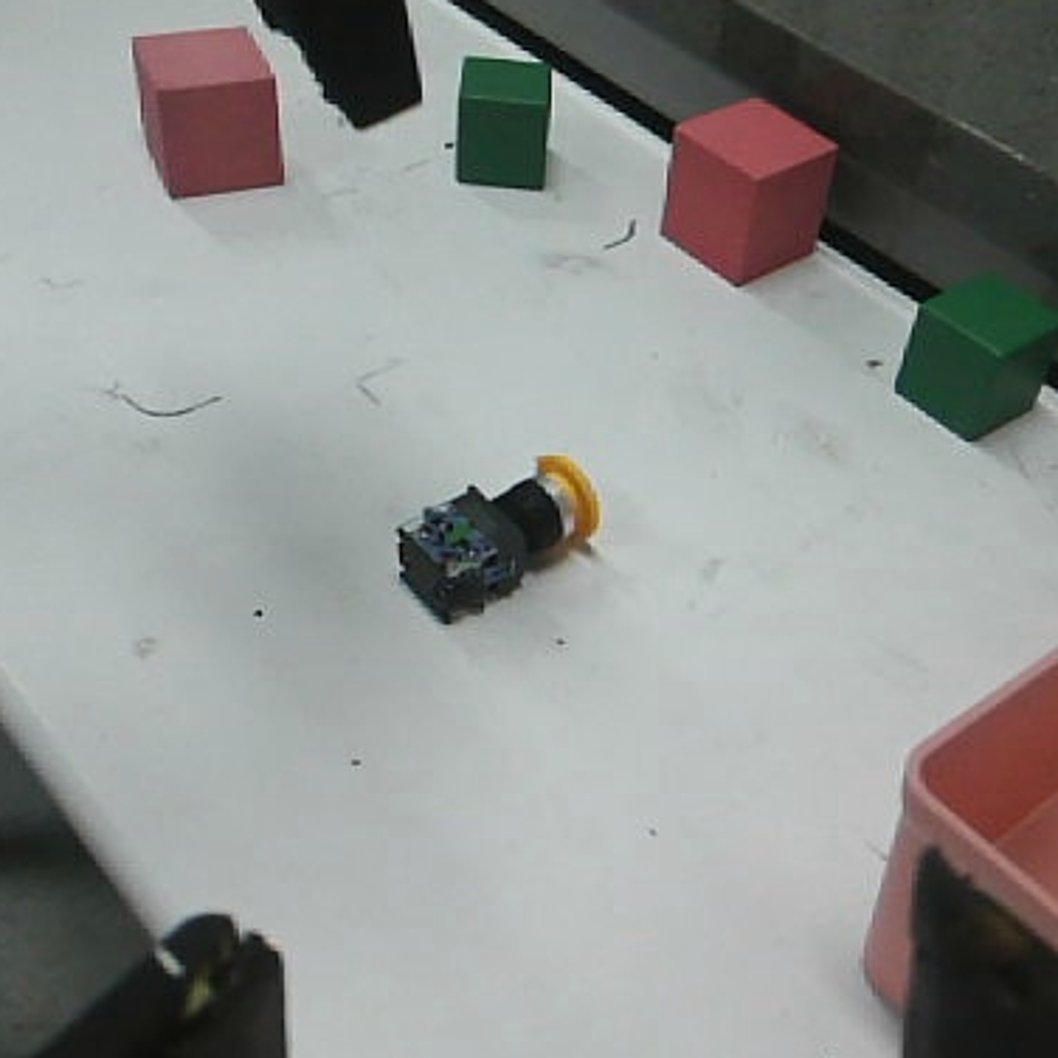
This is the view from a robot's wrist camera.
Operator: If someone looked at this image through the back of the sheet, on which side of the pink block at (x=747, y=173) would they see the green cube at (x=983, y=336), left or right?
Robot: Left.
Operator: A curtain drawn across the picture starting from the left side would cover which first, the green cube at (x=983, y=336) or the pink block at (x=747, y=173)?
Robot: The pink block.
